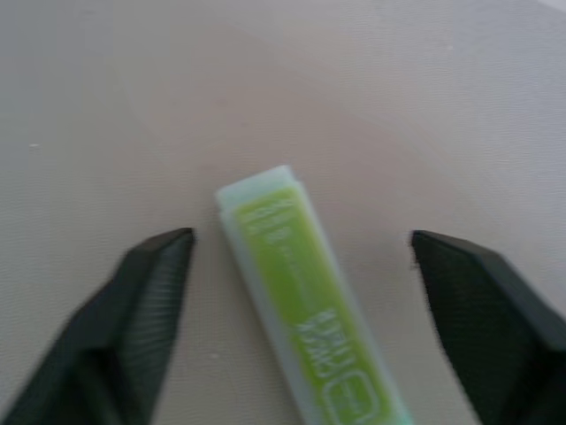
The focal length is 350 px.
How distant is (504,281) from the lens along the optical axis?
0.066 meters

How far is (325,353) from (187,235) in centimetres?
4.7

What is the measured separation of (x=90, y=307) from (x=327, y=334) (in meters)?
0.056

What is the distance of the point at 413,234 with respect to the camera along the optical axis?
0.309 ft

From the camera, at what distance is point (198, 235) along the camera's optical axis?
10.5 centimetres

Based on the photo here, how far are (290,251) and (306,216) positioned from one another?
11 millimetres

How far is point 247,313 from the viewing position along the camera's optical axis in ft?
0.325

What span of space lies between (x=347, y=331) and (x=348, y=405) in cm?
1.8

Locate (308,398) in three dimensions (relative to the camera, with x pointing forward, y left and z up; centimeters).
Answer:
(8.9, -0.6, -4.7)

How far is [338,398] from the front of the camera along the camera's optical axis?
88mm

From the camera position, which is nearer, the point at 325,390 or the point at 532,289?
the point at 532,289

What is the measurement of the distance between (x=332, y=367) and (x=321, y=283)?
21 millimetres

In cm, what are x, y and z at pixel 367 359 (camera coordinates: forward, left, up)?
(9.0, -2.2, -3.8)

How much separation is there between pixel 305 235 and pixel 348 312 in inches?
0.94

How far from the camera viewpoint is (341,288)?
0.096 metres

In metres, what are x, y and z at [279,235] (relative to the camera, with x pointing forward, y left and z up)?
(0.098, 0.001, -0.006)

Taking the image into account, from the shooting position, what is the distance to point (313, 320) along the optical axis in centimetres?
9.2

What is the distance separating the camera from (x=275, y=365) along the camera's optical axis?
95 millimetres

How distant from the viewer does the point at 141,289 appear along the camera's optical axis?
2.57 inches
